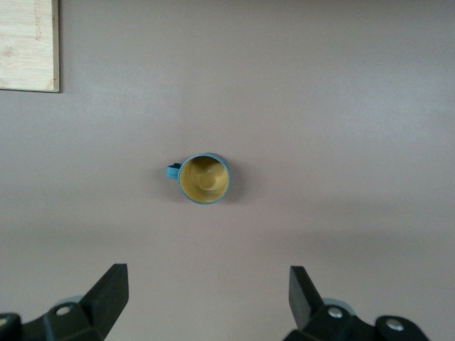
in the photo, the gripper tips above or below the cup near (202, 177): below
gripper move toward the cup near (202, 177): left by 37 mm, then up by 4 mm, then forward by 383 mm
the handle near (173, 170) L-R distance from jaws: left by 81 mm
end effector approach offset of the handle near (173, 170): 305 mm
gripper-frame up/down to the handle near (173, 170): up by 27 mm
